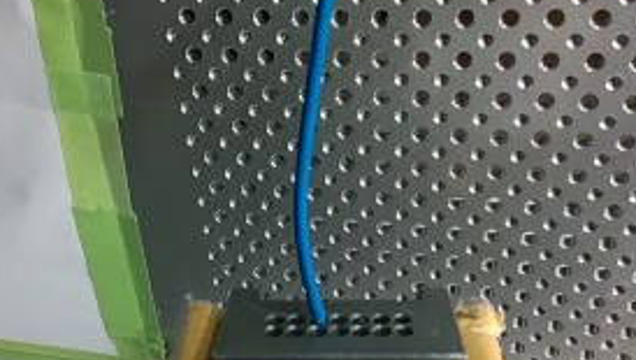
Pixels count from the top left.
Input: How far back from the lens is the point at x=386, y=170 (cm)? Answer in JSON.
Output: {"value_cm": 38.3}
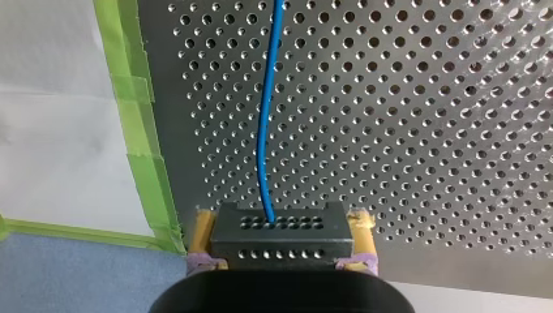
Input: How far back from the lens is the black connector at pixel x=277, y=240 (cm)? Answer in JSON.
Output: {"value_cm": 10.8}
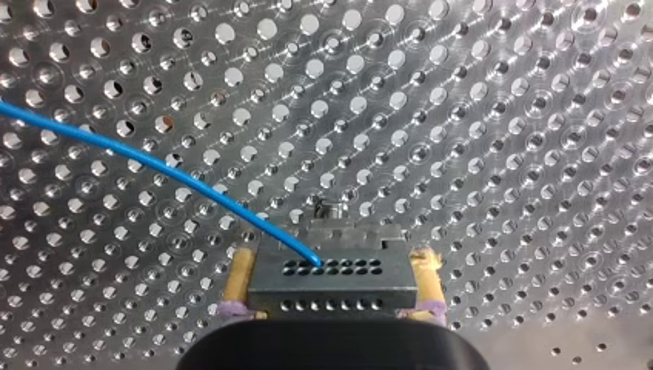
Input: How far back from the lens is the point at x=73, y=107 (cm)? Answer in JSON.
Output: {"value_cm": 23.2}
